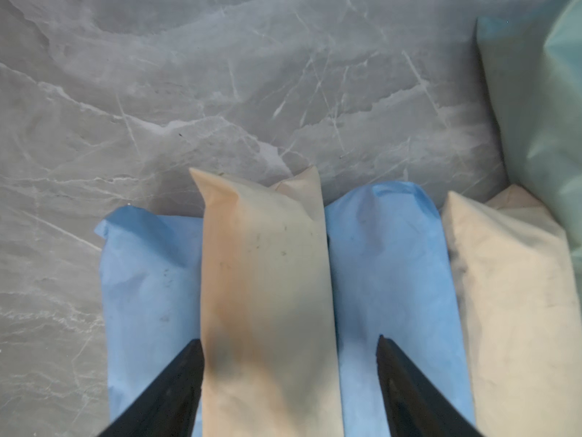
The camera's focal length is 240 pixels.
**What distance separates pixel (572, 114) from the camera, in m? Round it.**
about 0.11 m

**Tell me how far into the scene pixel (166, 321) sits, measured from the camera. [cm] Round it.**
about 11 cm

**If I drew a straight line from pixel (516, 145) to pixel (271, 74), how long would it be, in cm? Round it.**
about 14 cm

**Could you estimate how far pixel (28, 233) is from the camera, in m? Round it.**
about 0.15 m

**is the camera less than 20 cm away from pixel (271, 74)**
yep

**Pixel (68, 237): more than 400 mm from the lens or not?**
nope

